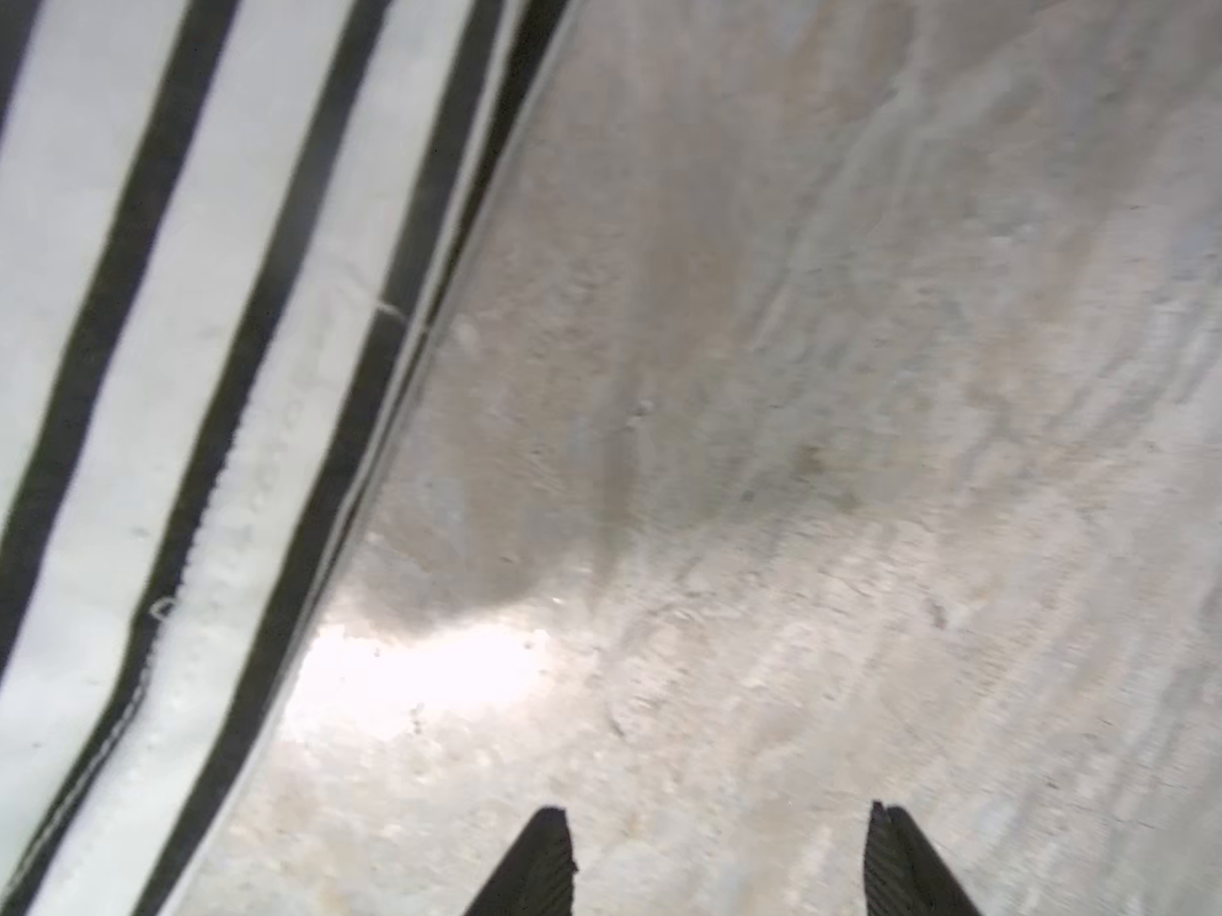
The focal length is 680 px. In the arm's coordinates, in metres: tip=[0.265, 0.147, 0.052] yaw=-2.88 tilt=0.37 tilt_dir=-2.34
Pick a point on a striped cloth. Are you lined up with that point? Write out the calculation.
Striped cloth: at (123, 110)
Spot straight below the gripper: (632, 659)
Error right in the image ≈ -0.067 m
Error up in the image ≈ 0.091 m
Image right, in the arm's axes = (cos(yaw), sin(yaw)) = (cos(-2.88), sin(-2.88)) = (-0.966, -0.259)
Image up, in the arm's axes = (-sin(yaw), cos(yaw)) = (0.259, -0.966)
Move = error right · image right + error up · image up = -0.067 · (-0.966, -0.259) + 0.091 · (0.259, -0.966) = (0.088, -0.071) m
Goal = tip + move = (0.265, 0.147) + (0.088, -0.071) = (0.353, 0.076) m
Distance to move = √(0.088² + (-0.071)²) = 0.113 m
Lined up (within 0.02 m)? 0.113 ≥ 0.02, so no
